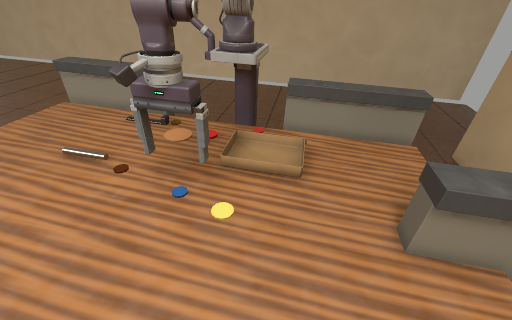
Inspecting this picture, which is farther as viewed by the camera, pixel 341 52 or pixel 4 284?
pixel 341 52

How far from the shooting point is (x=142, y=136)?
48.8 centimetres

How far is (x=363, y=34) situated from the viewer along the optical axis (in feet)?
11.353

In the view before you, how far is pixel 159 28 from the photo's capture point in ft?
1.193

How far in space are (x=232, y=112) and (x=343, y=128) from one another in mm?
2180

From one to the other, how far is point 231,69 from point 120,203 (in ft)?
12.848

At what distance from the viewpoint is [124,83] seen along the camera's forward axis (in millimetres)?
348

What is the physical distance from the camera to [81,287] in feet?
1.235

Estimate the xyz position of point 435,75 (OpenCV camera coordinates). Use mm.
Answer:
(2606, -1227, 3548)

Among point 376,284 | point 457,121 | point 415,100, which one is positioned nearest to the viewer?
point 376,284

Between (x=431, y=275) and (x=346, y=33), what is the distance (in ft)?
12.487

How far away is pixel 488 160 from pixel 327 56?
2541mm

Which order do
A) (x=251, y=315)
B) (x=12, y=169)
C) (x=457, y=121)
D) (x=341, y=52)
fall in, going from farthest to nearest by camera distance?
1. (x=341, y=52)
2. (x=457, y=121)
3. (x=12, y=169)
4. (x=251, y=315)

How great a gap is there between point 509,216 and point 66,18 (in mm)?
5862

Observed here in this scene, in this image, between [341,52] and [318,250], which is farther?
[341,52]

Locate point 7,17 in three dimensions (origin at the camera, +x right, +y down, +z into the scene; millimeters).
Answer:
(-4492, -2576, 4417)

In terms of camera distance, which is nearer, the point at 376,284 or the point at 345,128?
the point at 376,284

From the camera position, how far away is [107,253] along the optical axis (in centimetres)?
42.7

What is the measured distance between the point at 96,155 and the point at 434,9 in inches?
164.69

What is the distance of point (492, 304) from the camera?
1.249 ft

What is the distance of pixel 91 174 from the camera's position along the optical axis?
0.611 metres

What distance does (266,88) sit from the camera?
12.321 feet

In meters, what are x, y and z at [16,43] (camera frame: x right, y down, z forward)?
(-4.569, -2.222, 4.662)
